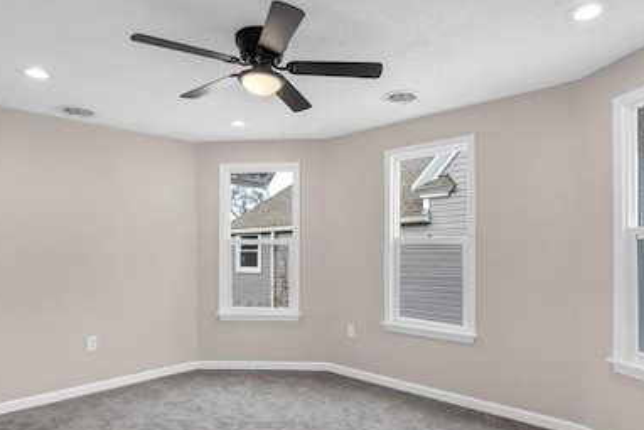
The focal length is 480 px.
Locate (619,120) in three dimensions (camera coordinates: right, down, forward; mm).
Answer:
(1850, -576, 3008)

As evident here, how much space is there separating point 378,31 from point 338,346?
3.25m

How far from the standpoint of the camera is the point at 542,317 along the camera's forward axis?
348cm

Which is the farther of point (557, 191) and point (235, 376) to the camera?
point (235, 376)

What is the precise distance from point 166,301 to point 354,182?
7.40 ft

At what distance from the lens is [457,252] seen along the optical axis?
4177mm

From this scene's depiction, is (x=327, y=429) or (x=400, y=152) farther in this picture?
(x=400, y=152)

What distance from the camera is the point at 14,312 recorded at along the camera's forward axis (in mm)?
3858

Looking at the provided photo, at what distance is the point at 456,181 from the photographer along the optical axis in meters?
4.45

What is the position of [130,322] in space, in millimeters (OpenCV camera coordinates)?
(-1841, 1051, 4563)

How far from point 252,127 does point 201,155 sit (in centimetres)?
87

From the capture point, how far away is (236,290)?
204 inches

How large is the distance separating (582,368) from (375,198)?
7.38ft

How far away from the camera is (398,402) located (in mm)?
3951

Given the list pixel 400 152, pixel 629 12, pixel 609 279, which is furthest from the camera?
pixel 400 152

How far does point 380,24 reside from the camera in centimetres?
254

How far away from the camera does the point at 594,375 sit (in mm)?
3124

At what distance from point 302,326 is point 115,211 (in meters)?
2.17

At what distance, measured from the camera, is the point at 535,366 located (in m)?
3.49

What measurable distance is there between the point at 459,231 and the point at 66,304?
354 cm

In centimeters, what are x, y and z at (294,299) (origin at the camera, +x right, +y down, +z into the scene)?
(-29, 91, 505)

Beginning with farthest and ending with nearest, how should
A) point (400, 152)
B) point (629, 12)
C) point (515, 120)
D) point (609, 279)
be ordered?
point (400, 152) > point (515, 120) > point (609, 279) > point (629, 12)

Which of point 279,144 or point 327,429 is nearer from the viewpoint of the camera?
point 327,429
